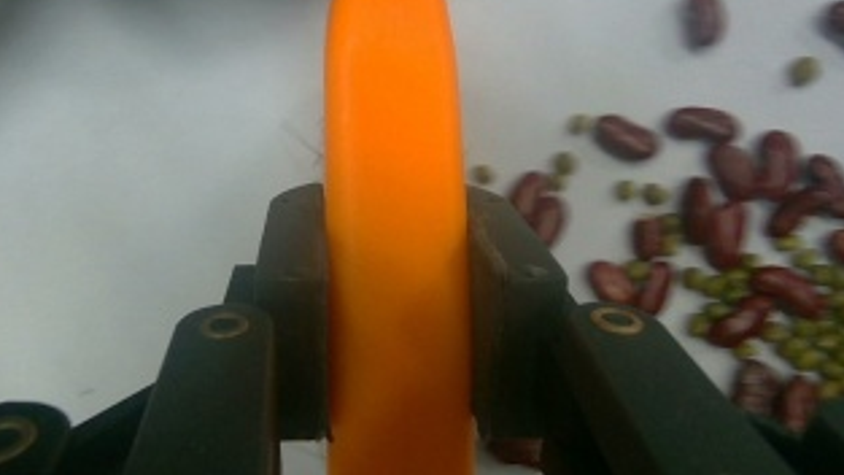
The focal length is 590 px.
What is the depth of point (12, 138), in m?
0.188
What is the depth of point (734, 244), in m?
0.136
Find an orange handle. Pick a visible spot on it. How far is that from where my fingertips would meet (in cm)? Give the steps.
Where the fingertips would meet: at (387, 274), depth ~ 11.2 cm
Orange handle: at (400, 462), depth ~ 8.3 cm
Ahead = object depth - fingertip depth = 8.3 - 11.2 = -2.9 cm
Right of the fingertips ~ -0.1 cm
Down from the fingertips ~ 2.5 cm
Straight-line distance = sqrt(ahead**2 + right**2 + down**2) = sqrt((-2.9)**2 + (-0.1)**2 + 2.5**2) = 3.8 cm
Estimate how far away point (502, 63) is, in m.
0.157
